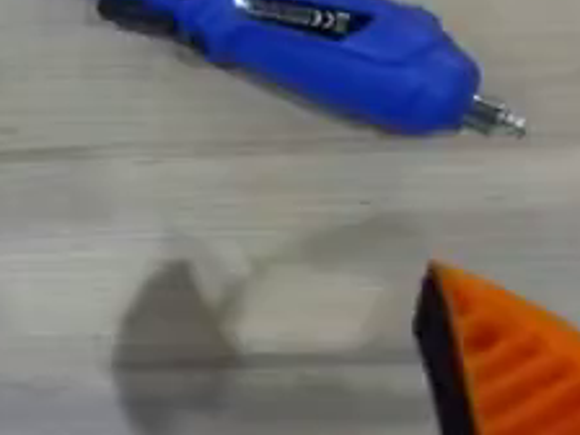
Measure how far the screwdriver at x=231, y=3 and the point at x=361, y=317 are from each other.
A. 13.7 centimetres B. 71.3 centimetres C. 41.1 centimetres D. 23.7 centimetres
A. 13.7 centimetres
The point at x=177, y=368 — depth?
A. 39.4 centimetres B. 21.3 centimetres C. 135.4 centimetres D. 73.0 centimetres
A. 39.4 centimetres
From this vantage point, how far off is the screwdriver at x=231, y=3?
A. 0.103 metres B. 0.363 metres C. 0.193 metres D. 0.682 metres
B. 0.363 metres
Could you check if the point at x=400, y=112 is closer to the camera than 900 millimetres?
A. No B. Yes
B. Yes
